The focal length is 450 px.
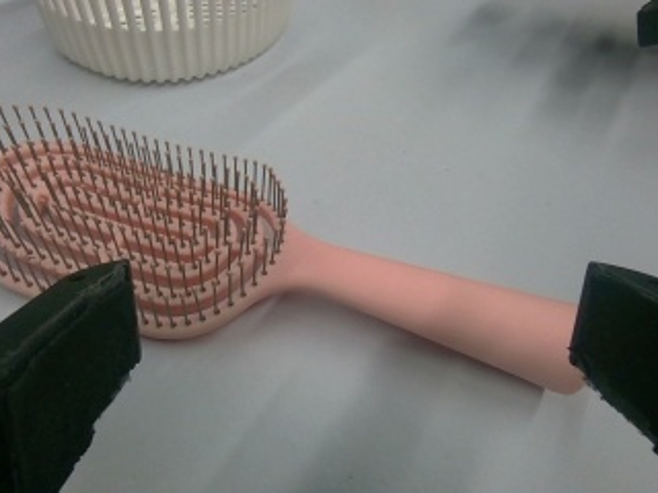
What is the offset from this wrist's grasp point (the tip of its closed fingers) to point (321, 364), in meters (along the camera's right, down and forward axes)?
(-0.009, 0.034, 0.042)

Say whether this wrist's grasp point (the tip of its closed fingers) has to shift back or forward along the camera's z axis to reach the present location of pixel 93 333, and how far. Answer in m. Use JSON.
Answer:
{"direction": "back", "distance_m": 0.043}

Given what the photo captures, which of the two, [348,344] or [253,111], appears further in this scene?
[253,111]

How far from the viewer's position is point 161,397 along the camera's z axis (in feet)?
0.466

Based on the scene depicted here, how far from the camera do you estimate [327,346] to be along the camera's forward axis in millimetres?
161

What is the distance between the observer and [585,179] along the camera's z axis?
0.238 meters

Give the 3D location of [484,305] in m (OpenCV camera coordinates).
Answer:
(0.051, 0.019, 0.148)

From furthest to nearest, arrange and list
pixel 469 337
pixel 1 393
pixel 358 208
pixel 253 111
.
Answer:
pixel 253 111
pixel 358 208
pixel 469 337
pixel 1 393

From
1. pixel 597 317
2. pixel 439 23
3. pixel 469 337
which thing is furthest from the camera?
pixel 439 23

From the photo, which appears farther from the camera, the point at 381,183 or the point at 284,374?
the point at 381,183

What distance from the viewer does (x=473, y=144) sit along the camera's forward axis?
9.57 inches

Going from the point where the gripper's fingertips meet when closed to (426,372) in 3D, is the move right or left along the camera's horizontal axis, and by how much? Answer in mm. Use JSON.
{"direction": "right", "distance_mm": 29}

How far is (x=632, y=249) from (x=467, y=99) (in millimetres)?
121

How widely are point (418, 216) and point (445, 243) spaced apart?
0.058 ft

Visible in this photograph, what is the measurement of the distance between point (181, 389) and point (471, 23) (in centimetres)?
32.0

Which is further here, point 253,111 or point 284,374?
point 253,111

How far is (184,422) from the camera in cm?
13.8

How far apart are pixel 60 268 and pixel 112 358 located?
0.316 feet

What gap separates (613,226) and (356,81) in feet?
0.516

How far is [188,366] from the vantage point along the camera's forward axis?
0.149 meters

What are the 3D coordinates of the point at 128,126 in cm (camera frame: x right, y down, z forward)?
(-9.9, -5.9, 21.6)

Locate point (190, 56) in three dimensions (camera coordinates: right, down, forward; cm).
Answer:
(-7.2, -9.8, 22.8)

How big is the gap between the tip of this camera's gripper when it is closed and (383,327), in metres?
0.061

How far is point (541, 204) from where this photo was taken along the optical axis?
222 millimetres

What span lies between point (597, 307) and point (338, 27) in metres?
0.272

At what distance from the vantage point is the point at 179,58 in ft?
0.743

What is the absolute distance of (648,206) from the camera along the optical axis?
9.12 inches
